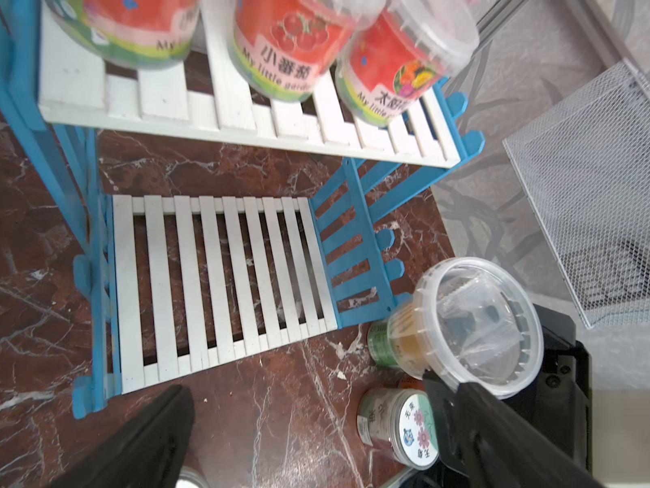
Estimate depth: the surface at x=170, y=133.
Roughly 12.7 cm.

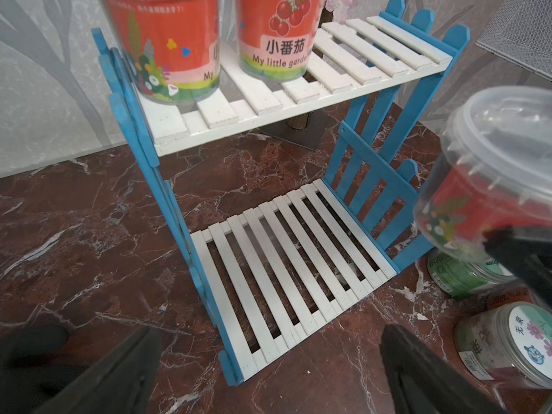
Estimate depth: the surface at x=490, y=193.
Roughly 9.8 cm.

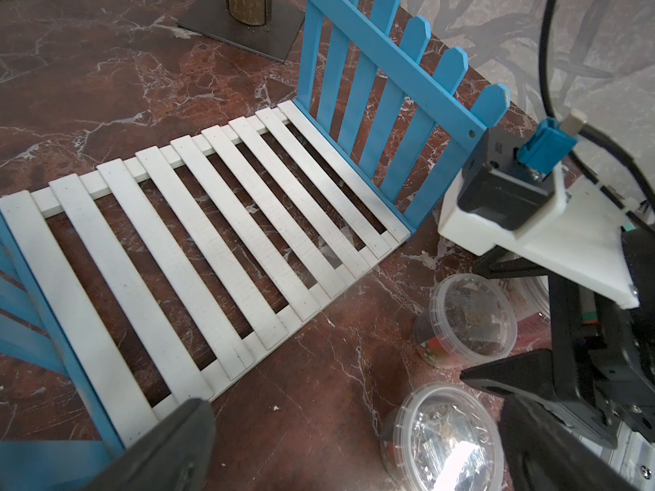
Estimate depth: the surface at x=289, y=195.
Roughly 30.3 cm.

